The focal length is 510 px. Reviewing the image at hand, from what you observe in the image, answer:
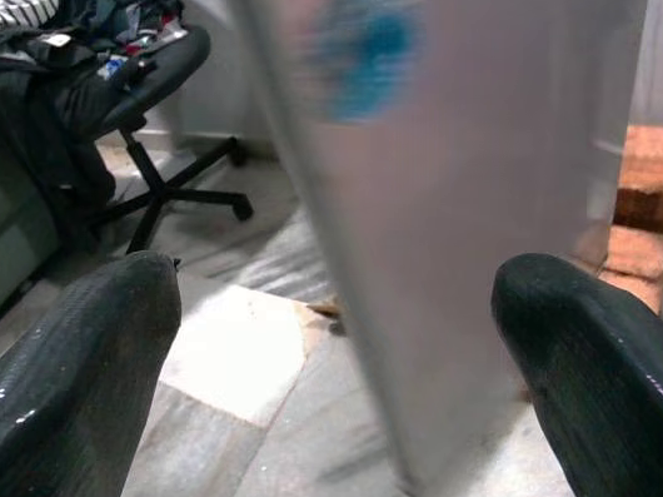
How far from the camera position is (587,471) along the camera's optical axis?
2.96 inches

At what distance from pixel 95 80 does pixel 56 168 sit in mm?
200

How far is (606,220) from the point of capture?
0.753 m

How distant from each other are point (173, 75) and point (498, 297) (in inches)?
47.01

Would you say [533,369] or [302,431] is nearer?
[533,369]

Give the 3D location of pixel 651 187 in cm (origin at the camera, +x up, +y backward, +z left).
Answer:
(10.1, -85.4, -52.6)

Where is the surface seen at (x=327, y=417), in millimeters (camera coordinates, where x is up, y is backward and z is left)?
(-308, -923, 9)

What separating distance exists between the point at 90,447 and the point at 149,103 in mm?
1165

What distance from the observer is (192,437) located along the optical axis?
3.148ft

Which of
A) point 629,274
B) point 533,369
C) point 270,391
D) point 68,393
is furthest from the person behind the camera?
point 270,391

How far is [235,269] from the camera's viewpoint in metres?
1.266

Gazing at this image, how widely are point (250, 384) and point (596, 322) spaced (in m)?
0.996

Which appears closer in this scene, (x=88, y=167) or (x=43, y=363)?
(x=43, y=363)

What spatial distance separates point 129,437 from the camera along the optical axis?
0.078 meters

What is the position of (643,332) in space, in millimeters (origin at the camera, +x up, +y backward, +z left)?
(-11, -66, -39)

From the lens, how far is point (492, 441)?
829 millimetres

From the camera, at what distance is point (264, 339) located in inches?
42.56

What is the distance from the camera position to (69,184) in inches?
41.28

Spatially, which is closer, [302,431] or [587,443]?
[587,443]

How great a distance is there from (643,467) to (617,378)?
0.011m

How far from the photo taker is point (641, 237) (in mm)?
801

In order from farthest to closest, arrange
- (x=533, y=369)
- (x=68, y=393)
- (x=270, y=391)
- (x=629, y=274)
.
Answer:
1. (x=270, y=391)
2. (x=629, y=274)
3. (x=533, y=369)
4. (x=68, y=393)

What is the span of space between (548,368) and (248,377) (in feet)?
3.259
